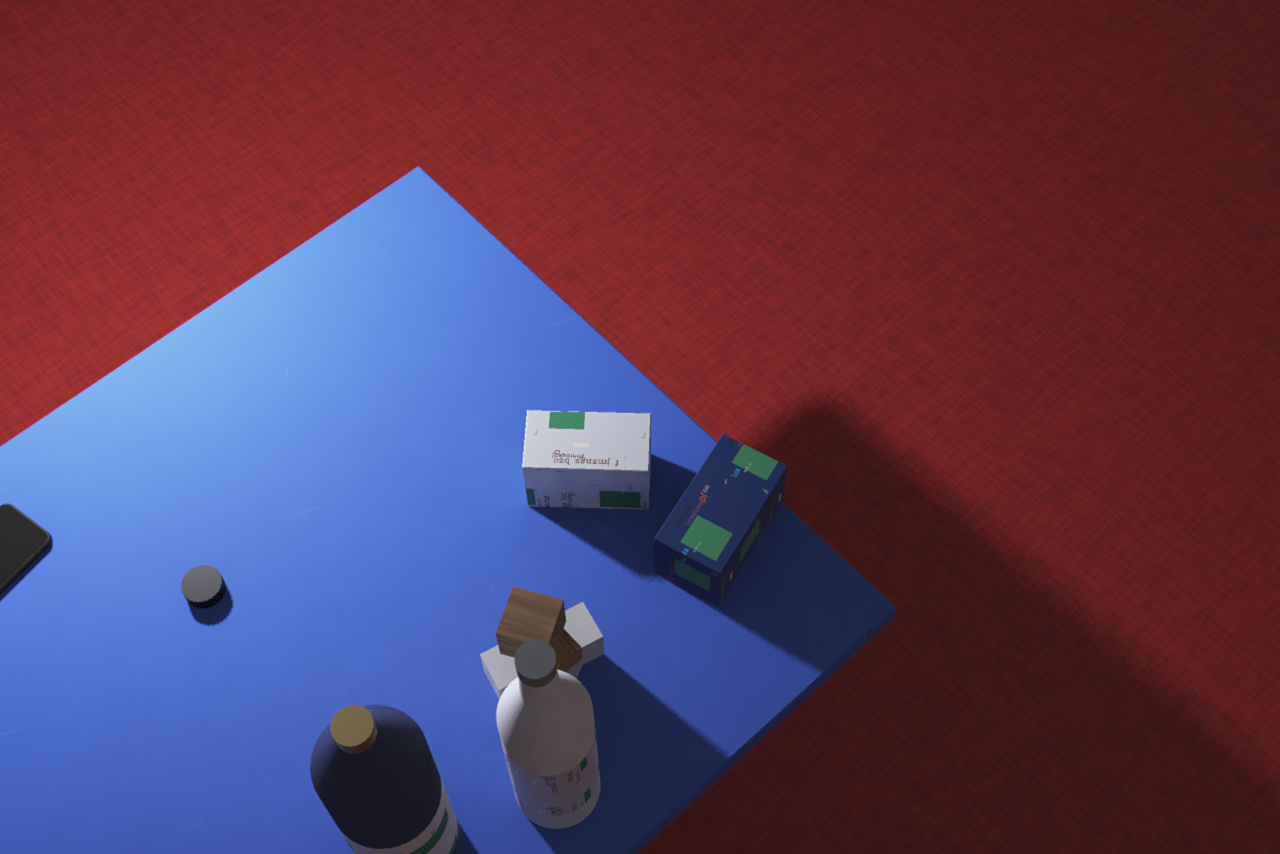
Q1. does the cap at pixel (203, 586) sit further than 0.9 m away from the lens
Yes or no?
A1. yes

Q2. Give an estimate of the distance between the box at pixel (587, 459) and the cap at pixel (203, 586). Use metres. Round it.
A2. 0.4 m

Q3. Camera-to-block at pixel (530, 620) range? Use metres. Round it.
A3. 1.3 m

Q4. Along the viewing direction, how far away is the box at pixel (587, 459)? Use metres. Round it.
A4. 1.4 m

